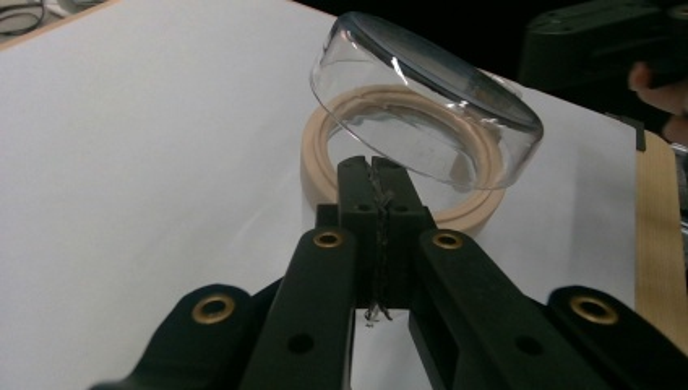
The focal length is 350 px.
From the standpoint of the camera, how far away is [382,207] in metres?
0.090

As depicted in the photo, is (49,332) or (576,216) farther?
(576,216)

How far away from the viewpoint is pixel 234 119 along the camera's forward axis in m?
0.272

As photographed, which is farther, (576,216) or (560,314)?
(576,216)

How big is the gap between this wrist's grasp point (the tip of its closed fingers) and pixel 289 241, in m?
0.117

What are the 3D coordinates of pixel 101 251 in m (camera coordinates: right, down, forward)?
(-0.138, 0.031, 0.198)

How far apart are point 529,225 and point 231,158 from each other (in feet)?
0.692

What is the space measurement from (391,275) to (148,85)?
0.288 meters

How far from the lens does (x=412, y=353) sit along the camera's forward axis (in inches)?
7.09

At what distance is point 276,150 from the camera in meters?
0.257

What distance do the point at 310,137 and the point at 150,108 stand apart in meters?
0.199

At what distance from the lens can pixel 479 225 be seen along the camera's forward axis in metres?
0.123

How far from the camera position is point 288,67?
1.045 feet

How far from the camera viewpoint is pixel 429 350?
7.3cm

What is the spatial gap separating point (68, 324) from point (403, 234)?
183 mm

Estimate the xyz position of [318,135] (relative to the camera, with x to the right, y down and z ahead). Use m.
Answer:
(-0.010, -0.023, 0.137)

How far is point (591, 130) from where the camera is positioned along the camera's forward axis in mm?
302

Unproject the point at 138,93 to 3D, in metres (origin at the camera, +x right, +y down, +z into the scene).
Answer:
(-0.165, -0.082, 0.281)

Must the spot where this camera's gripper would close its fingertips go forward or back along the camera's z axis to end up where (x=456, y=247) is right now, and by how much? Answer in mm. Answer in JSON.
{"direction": "back", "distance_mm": 34}

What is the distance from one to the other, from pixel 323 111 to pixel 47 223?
185mm

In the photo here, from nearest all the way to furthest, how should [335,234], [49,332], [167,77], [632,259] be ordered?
1. [335,234]
2. [49,332]
3. [632,259]
4. [167,77]

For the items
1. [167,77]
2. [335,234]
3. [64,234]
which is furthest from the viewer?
[167,77]

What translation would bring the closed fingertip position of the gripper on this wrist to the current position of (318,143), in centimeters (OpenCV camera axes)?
(-1.4, -1.5, 2.6)

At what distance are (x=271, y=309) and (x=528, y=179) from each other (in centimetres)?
25.4

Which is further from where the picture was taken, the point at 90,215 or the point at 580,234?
the point at 580,234

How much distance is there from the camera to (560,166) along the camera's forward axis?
0.273 meters

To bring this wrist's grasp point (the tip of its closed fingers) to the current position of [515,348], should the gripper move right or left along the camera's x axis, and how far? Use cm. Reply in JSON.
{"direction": "right", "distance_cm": 1.9}
